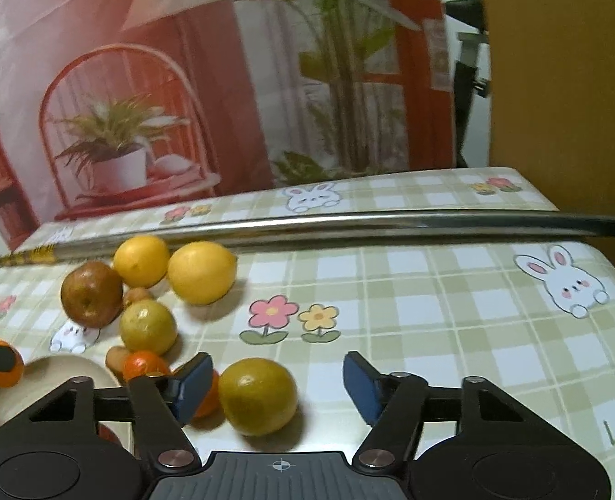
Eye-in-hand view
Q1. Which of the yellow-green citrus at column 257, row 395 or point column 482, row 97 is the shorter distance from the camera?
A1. the yellow-green citrus at column 257, row 395

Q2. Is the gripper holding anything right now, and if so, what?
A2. No, the gripper's jaws are open and it isn't holding anything.

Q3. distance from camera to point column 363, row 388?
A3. about 10.5 centimeters

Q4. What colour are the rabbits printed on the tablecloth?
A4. White with pink details

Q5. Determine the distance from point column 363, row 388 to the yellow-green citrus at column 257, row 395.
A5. about 8.9 centimeters

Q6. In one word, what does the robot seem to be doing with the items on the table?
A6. Picking

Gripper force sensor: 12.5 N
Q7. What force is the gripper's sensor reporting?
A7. The gripper's force sensor reads 12.5 N.

